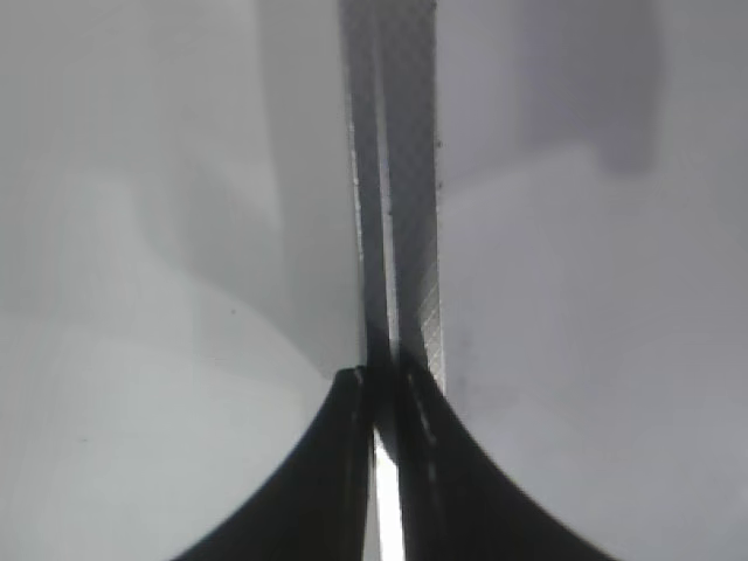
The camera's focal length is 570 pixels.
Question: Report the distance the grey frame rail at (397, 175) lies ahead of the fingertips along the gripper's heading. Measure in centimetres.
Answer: 1.1

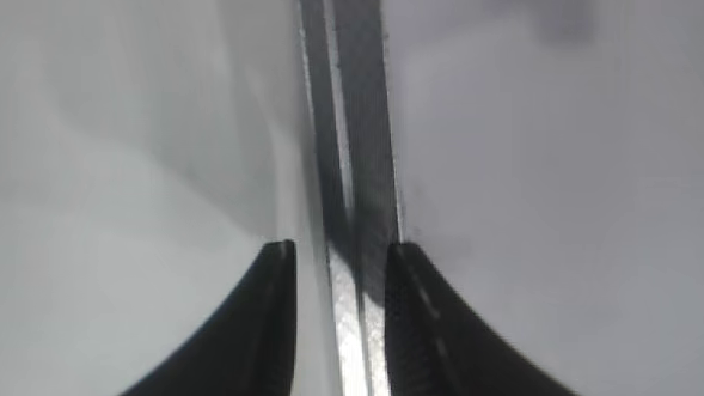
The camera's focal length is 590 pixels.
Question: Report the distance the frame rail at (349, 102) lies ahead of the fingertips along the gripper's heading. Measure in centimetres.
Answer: 1.9

